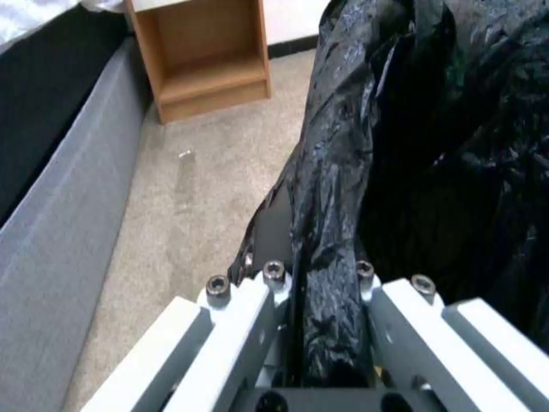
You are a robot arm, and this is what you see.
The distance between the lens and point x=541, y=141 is 0.154 meters.
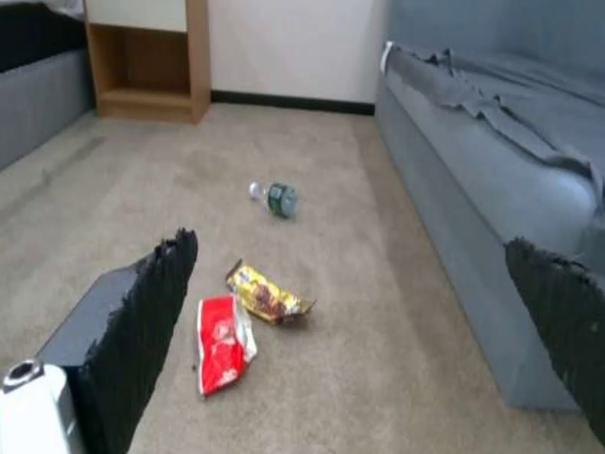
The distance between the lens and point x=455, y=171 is 0.775 meters.
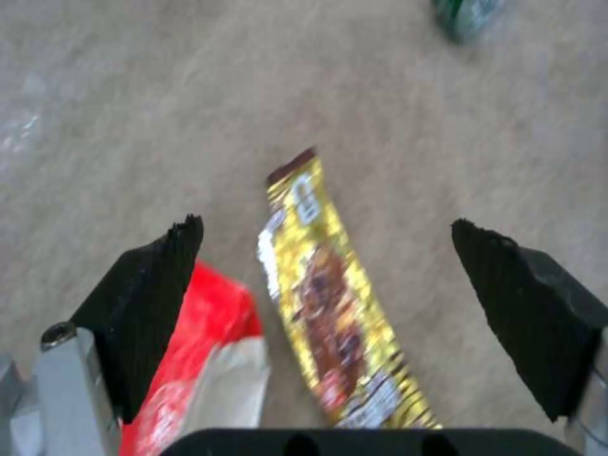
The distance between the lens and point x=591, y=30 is 0.436 meters.
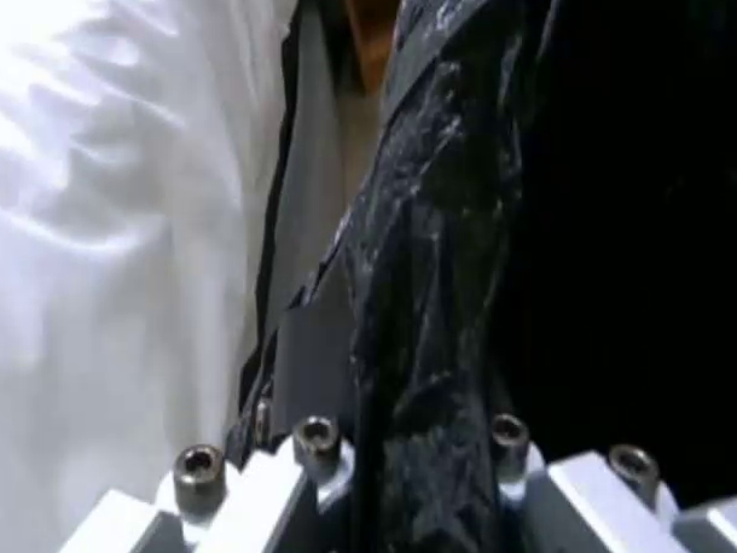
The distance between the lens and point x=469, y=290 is 0.107 meters.
